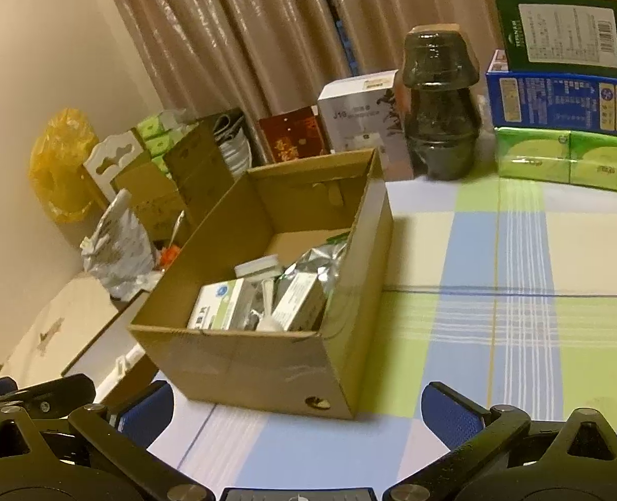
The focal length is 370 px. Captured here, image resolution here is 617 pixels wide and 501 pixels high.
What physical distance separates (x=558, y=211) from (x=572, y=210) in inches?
0.95

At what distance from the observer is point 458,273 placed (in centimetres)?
45.2

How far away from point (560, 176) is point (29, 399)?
70.9cm

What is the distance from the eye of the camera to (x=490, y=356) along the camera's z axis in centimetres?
34.4

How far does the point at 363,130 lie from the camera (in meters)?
0.63

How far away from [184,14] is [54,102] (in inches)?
28.46

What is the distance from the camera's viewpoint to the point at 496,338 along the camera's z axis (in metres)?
0.36

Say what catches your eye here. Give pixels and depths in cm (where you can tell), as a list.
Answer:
- brown cardboard box (258, 369): 31.5 cm
- silver foil pouch (314, 267)
- dark glass jar (439, 110)
- white-and-green medicine box (218, 310): 41.9 cm

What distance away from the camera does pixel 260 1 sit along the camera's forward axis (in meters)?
1.36

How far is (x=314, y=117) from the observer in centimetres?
65.3

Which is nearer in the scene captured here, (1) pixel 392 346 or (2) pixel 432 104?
(1) pixel 392 346

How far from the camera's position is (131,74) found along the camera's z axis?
5.529 feet

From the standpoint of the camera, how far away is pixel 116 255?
110.5 centimetres

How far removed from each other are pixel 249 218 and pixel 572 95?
1.770 feet

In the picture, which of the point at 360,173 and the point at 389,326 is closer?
the point at 389,326

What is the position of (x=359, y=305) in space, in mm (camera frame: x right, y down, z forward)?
(49, 52, 360)

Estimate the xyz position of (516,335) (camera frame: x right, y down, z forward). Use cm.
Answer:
(22.2, 8.4, 35.3)

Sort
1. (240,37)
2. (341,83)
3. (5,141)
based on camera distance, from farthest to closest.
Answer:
(240,37)
(5,141)
(341,83)
